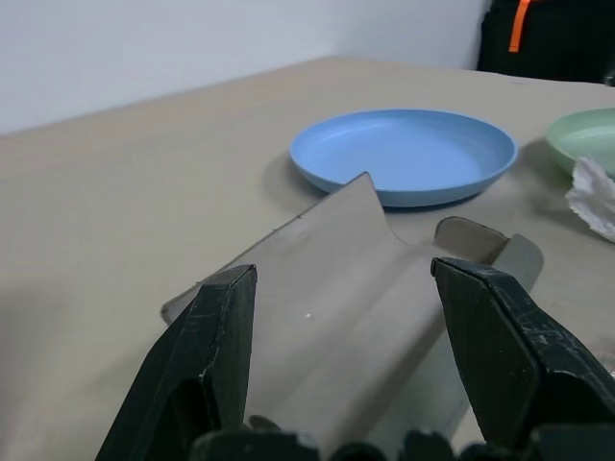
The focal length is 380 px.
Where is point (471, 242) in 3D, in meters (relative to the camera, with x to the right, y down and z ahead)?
(0.092, 0.006, 0.212)

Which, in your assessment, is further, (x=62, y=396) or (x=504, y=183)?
(x=504, y=183)

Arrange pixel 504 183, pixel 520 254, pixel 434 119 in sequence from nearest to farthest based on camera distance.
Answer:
pixel 520 254 < pixel 504 183 < pixel 434 119

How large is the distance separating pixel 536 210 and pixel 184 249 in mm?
249

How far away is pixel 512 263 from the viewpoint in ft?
0.60

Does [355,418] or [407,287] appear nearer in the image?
[355,418]

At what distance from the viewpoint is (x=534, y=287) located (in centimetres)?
21.0

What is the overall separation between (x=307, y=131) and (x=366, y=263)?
185mm

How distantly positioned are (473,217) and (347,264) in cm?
10.8

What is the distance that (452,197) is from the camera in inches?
10.30

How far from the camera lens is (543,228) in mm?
256

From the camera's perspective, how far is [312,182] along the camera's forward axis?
0.983 feet

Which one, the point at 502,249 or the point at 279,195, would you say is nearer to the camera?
the point at 502,249

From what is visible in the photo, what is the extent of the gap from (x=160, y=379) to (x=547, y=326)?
0.221 feet

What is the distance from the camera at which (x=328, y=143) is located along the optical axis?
0.38m

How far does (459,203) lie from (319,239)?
13.2cm

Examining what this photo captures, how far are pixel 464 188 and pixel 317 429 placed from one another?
18.6cm

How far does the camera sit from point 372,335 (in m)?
0.18

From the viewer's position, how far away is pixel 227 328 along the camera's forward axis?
71 millimetres

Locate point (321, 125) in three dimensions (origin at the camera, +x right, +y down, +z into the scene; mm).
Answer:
(14, -109, 385)

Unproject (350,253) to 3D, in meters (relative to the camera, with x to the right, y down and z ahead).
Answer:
(0.025, 0.012, 0.222)

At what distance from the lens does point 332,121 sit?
15.48 inches

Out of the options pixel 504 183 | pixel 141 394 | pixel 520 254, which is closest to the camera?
pixel 141 394
